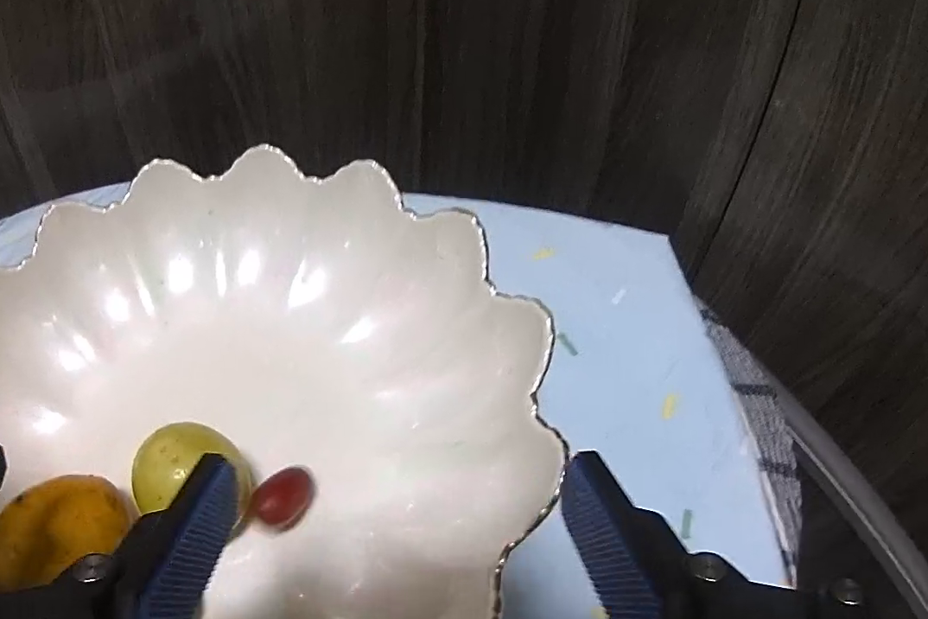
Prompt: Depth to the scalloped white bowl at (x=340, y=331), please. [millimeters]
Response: 268mm

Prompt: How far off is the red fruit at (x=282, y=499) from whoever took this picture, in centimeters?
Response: 20cm

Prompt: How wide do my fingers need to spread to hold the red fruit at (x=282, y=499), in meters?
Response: 0.02m

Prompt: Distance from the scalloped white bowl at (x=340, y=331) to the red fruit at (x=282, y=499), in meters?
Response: 0.10m

